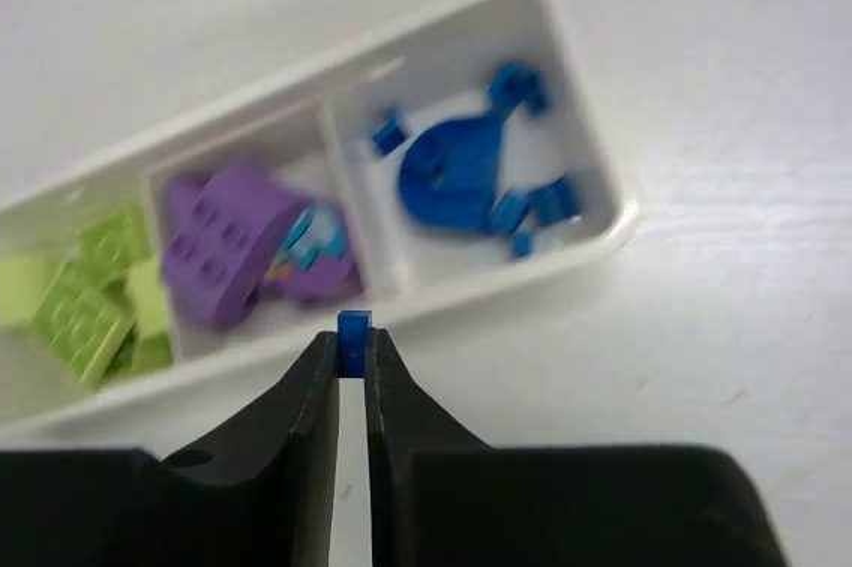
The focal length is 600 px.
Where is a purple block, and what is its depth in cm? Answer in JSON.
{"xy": [233, 221], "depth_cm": 21.7}
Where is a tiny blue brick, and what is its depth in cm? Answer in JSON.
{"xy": [353, 321], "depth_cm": 14.2}
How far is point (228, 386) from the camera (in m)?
0.276
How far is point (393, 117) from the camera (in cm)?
24.3
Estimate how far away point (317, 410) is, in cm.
9.3
